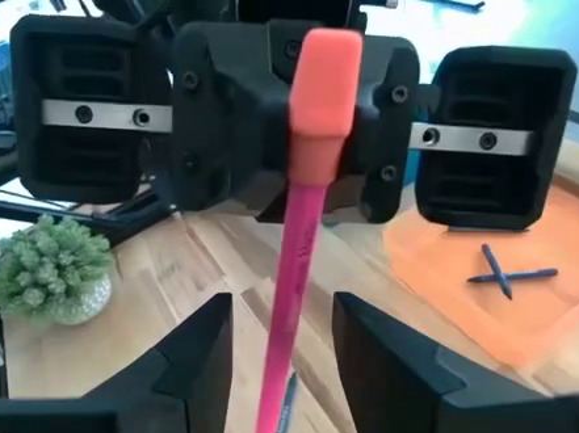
how far away is the pink pencil from the camera in this shot
(in m)
around 0.089 m
My fingers vs the pink pencil: how far apart, left to right? (in m)
right 0.006 m
